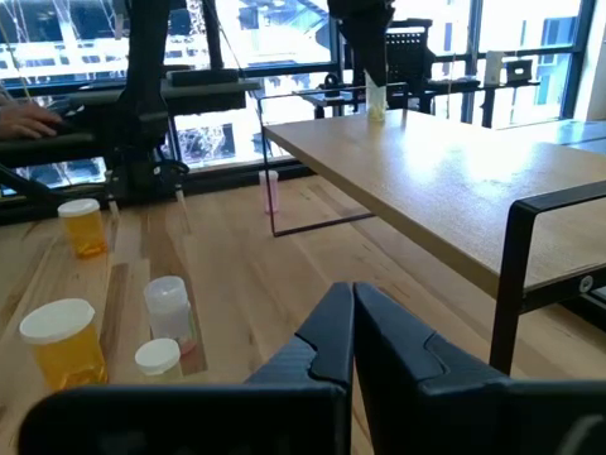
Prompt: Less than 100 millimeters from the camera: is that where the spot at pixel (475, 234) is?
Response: No

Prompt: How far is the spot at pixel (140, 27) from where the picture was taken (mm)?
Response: 576 millimeters

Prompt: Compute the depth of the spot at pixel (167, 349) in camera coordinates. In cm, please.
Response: 26.5 centimeters

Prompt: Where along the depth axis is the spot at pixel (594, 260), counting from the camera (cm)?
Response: 16.5 centimeters

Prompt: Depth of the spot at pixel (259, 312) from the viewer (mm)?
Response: 398 millimeters

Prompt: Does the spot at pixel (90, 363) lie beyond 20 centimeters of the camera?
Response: Yes

